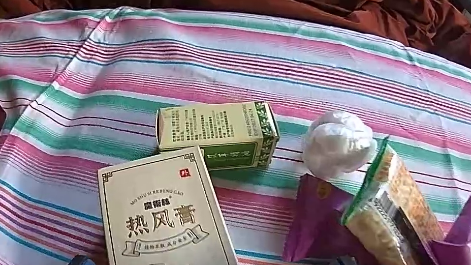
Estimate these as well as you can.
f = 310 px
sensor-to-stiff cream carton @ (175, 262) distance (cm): 12
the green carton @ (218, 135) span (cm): 7
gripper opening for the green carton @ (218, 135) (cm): 4
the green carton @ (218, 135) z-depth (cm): 18
